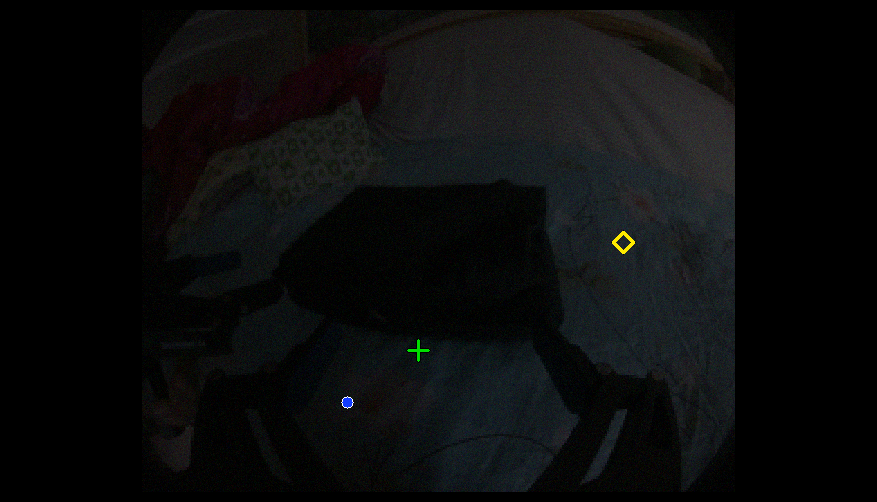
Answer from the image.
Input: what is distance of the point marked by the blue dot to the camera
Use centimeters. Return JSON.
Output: {"value_cm": 12.4}
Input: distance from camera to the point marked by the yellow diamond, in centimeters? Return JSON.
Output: {"value_cm": 21.3}
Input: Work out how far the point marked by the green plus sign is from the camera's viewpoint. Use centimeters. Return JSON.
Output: {"value_cm": 15.5}
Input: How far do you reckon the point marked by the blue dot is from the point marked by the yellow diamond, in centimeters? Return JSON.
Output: {"value_cm": 32.7}
